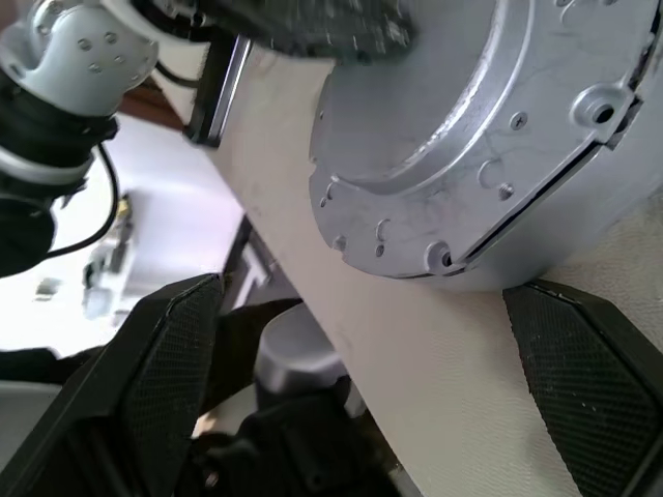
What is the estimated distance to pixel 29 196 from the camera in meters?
0.224

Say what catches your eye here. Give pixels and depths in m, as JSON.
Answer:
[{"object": "motor housing", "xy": [488, 135], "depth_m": 0.077}]

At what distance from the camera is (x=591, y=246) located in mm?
85

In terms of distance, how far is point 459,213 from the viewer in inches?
3.18

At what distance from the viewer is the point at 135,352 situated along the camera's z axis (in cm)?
6.3

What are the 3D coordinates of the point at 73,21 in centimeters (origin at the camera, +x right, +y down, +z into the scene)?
(-10.2, -9.2, 16.2)

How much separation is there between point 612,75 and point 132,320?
8.9cm

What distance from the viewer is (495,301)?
4.06 inches

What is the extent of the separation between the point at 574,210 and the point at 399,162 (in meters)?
0.034

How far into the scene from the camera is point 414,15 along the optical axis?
88 millimetres

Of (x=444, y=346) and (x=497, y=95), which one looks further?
(x=444, y=346)

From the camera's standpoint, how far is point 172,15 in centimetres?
12.4

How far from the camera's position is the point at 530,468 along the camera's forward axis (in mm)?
90

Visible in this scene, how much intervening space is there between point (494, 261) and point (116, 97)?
0.186 meters

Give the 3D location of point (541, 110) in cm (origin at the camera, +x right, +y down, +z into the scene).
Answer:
(3.7, -2.4, 7.0)

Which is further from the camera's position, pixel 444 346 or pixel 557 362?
pixel 444 346

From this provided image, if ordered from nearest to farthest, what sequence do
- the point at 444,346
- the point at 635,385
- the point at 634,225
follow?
the point at 635,385 → the point at 634,225 → the point at 444,346

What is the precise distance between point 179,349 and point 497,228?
0.063 m
